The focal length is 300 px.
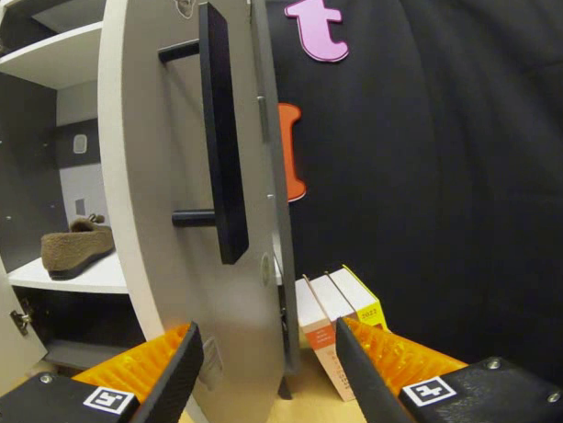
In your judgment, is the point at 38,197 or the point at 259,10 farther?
the point at 38,197

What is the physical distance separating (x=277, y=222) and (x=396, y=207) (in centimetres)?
68.0

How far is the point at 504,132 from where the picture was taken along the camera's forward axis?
687mm

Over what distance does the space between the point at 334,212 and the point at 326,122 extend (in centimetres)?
32.4

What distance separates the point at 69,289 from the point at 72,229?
0.523ft

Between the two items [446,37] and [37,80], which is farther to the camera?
[446,37]

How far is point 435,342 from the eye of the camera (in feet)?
3.155

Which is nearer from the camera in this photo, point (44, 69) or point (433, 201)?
point (44, 69)

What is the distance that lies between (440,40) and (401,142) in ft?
1.615

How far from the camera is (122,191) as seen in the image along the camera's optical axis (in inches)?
4.89

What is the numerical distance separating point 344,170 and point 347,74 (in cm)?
37.1

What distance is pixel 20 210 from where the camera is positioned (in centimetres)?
43.6

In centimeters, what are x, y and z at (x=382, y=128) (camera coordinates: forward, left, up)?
(90.6, -34.3, 30.7)

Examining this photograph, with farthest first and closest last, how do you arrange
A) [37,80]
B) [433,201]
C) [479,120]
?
[433,201], [479,120], [37,80]

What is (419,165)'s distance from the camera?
937 mm

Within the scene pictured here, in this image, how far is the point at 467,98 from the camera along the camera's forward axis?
0.782m

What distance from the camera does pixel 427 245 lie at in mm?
978

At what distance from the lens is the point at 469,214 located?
2.813 ft

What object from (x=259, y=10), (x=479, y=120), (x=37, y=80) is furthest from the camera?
(x=479, y=120)

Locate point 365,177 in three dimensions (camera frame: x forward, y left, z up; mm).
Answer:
(918, -272, 122)

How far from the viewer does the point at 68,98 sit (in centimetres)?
55.4

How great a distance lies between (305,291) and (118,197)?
1.514 ft

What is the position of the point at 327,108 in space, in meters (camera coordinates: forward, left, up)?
(0.875, -0.151, 0.366)
